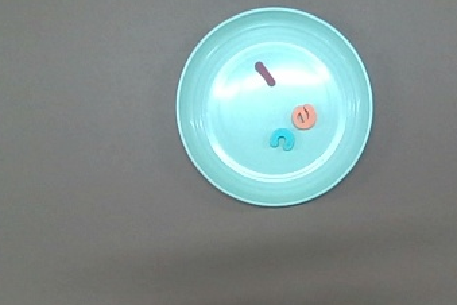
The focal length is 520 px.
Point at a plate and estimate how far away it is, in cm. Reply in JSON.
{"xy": [275, 92], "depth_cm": 54.1}
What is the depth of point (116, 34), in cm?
54.0
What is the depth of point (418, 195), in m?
0.56
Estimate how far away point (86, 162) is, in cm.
55.5
